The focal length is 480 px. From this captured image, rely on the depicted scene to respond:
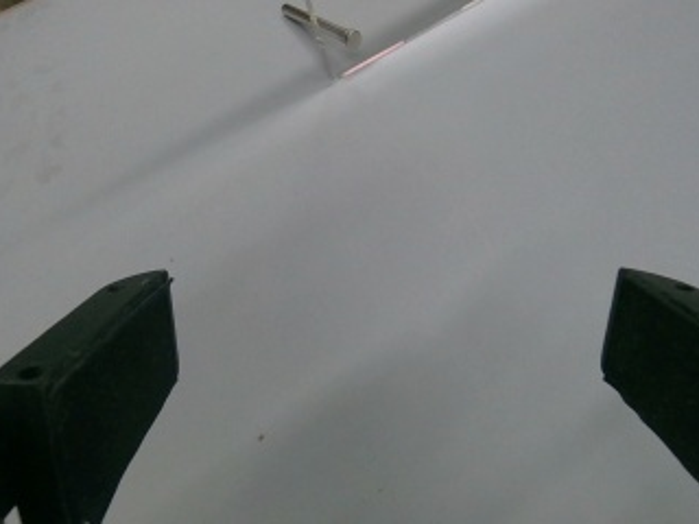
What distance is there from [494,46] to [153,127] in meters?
0.162

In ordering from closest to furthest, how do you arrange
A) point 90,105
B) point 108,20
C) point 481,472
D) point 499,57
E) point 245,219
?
point 481,472
point 245,219
point 499,57
point 90,105
point 108,20

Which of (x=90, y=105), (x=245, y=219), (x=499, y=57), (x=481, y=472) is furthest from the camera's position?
(x=90, y=105)

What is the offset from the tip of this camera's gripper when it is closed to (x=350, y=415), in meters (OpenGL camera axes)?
(-0.006, -0.037, -0.023)

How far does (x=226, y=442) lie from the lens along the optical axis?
0.138 m

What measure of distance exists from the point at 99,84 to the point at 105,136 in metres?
0.046

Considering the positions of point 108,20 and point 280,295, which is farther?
point 108,20

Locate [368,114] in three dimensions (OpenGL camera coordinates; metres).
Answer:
(0.008, 0.064, -0.205)

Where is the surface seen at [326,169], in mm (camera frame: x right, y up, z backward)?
(-9, 37, -191)

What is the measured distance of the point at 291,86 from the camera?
0.223m

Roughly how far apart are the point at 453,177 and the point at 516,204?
25 millimetres

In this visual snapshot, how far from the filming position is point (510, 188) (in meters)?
0.172

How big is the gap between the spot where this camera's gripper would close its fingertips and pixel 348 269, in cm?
5.1

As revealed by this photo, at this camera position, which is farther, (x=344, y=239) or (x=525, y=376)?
(x=344, y=239)

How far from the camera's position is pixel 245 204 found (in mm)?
187

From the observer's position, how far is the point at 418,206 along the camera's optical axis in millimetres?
174

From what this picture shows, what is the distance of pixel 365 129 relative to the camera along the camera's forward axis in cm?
19.9

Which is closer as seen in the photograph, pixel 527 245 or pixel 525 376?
pixel 525 376

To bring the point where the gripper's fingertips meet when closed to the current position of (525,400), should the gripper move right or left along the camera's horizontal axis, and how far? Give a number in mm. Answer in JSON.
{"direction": "right", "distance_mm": 42}

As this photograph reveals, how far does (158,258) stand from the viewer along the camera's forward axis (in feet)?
0.587

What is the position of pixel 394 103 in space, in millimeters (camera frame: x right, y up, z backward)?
(19, 69, -206)

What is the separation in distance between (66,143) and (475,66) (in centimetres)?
19.6

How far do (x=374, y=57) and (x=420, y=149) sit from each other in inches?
2.59

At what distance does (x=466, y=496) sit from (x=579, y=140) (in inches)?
5.25

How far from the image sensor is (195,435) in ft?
0.461

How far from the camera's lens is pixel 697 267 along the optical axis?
0.147 metres

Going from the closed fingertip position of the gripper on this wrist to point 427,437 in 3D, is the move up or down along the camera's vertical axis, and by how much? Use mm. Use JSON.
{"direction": "down", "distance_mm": 41}
